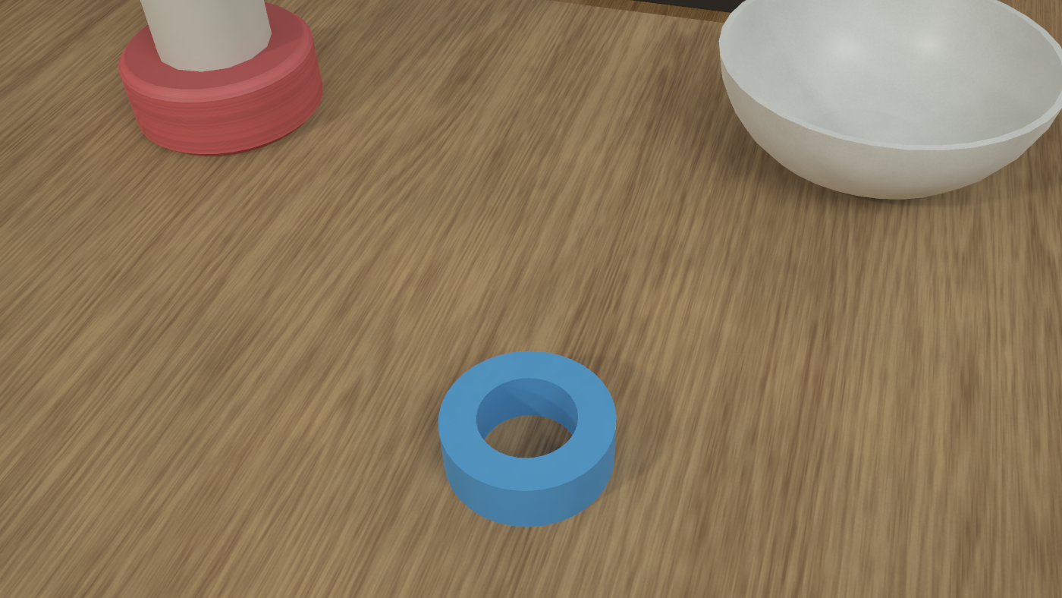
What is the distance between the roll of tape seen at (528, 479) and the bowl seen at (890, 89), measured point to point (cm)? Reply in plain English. approx 27.6 centimetres
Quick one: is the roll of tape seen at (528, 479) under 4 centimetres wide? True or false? false
